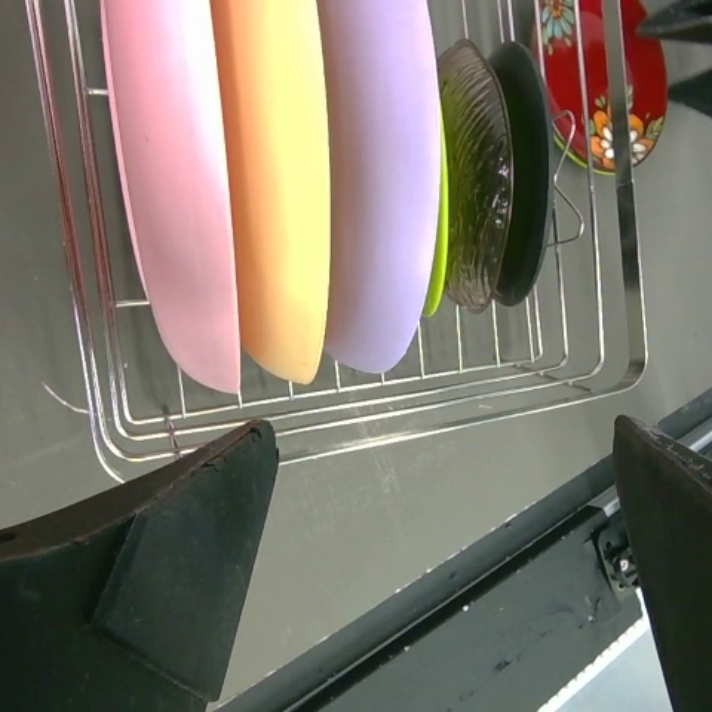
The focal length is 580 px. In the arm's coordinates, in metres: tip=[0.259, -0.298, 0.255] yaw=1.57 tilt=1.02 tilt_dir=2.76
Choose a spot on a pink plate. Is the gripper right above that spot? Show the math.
Pink plate: pixel (157, 40)
Where the gripper would land: (247, 403)
Gap right in the picture ≈ -0.066 m
Gap up in the picture ≈ 0.102 m
Picture right, in the arm's axes = (cos(yaw), sin(yaw)) = (cos(1.57), sin(1.57)) = (0.001, 1.000)
Picture up, in the arm's axes = (-sin(yaw), cos(yaw)) = (-1.000, 0.001)
Move = gap right · picture right + gap up · picture up = -0.066 · (0.001, 1.000) + 0.102 · (-1.000, 0.001) = (-0.102, -0.066) m
New position = tip + move = (0.259, -0.298) + (-0.102, -0.066) = (0.157, -0.364) m
Length of the move = √((-0.102)² + (-0.066)²) = 0.121 m
Lined up (within 0.02 m)? 0.121 ≥ 0.02, so no
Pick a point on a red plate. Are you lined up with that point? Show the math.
Red plate: pixel (556, 67)
Where the gripper would land: (247, 403)
Gap right in the picture ≈ 0.226 m
Gap up in the picture ≈ 0.258 m
Picture right, in the arm's axes = (cos(yaw), sin(yaw)) = (cos(1.57), sin(1.57)) = (0.001, 1.000)
Picture up, in the arm's axes = (-sin(yaw), cos(yaw)) = (-1.000, 0.001)
Move = gap right · picture right + gap up · picture up = 0.226 · (0.001, 1.000) + 0.258 · (-1.000, 0.001) = (-0.258, 0.226) m
New position = tip + move = (0.259, -0.298) + (-0.258, 0.226) = (0.001, -0.072) m
Length of the move = √((-0.258)² + 0.226²) = 0.343 m
Lined up (within 0.02 m)? 0.343 ≥ 0.02, so no
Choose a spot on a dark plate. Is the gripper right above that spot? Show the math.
Dark plate: pixel (513, 66)
Where the gripper would land: (247, 403)
Gap right in the picture ≈ 0.105 m
Gap up in the picture ≈ 0.176 m
Picture right, in the arm's axes = (cos(yaw), sin(yaw)) = (cos(1.57), sin(1.57)) = (0.001, 1.000)
Picture up, in the arm's axes = (-sin(yaw), cos(yaw)) = (-1.000, 0.001)
Move = gap right · picture right + gap up · picture up = 0.105 · (0.001, 1.000) + 0.176 · (-1.000, 0.001) = (-0.176, 0.105) m
New position = tip + move = (0.259, -0.298) + (-0.176, 0.105) = (0.083, -0.193) m
Length of the move = √((-0.176)² + 0.105²) = 0.205 m
Lined up (within 0.02 m)? 0.205 ≥ 0.02, so no
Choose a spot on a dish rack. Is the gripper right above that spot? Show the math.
Dish rack: pixel (497, 364)
Where the gripper would land: (247, 403)
Gap right in the picture ≈ 0.181 m
Gap up in the picture ≈ 0.026 m
Picture right, in the arm's axes = (cos(yaw), sin(yaw)) = (cos(1.57), sin(1.57)) = (0.001, 1.000)
Picture up, in the arm's axes = (-sin(yaw), cos(yaw)) = (-1.000, 0.001)
Move = gap right · picture right + gap up · picture up = 0.181 · (0.001, 1.000) + 0.026 · (-1.000, 0.001) = (-0.026, 0.181) m
New position = tip + move = (0.259, -0.298) + (-0.026, 0.181) = (0.233, -0.117) m
Length of the move = √((-0.026)² + 0.181²) = 0.183 m
Lined up (within 0.02 m)? 0.183 ≥ 0.02, so no
